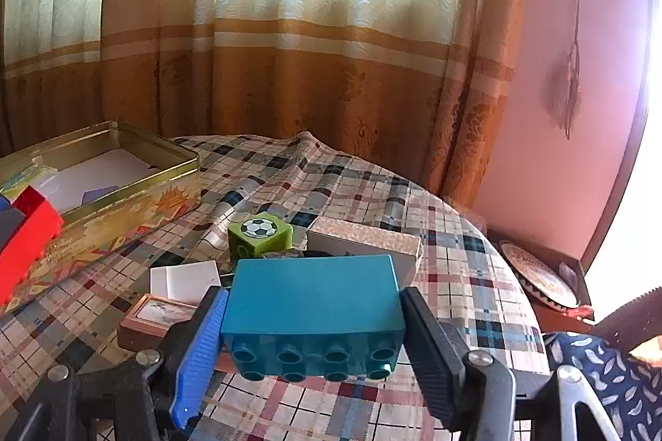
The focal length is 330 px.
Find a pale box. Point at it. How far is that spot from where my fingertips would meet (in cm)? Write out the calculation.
Where the fingertips would meet: at (314, 297), depth ~ 12.9 cm
Pale box: at (362, 245), depth ~ 21.3 cm
Ahead = object depth - fingertip depth = 21.3 - 12.9 = 8.4 cm
Right of the fingertips ~ 3.2 cm
Down from the fingertips ~ -1.2 cm
Straight-line distance = sqrt(ahead**2 + right**2 + down**2) = sqrt(8.4**2 + 3.2**2 + (-1.2)**2) = 9.1 cm
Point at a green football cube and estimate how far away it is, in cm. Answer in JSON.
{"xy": [260, 235], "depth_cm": 23.1}
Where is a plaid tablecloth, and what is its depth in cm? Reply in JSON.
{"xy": [309, 438], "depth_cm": 13.1}
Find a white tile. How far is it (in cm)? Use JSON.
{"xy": [185, 280], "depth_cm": 19.7}
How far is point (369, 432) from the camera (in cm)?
13.3
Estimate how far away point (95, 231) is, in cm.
21.4
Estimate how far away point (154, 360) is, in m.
0.072
